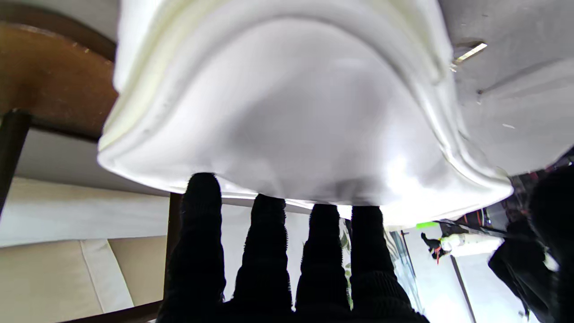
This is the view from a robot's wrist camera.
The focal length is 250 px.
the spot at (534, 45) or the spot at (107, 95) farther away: the spot at (534, 45)
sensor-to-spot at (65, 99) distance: 171 millimetres
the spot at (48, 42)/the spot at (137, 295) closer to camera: the spot at (48, 42)
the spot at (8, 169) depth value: 168 millimetres
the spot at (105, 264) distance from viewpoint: 354 millimetres
